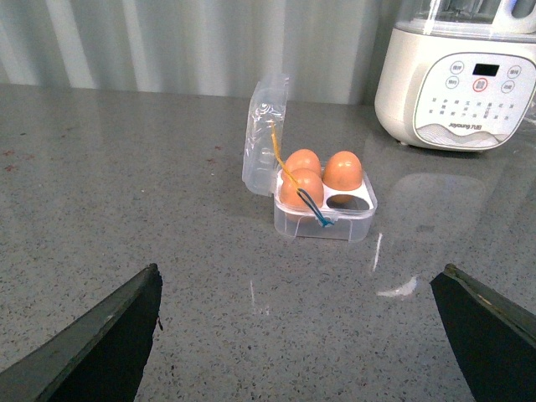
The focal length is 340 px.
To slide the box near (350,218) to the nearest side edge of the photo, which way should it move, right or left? right
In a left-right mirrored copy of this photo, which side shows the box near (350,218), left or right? left
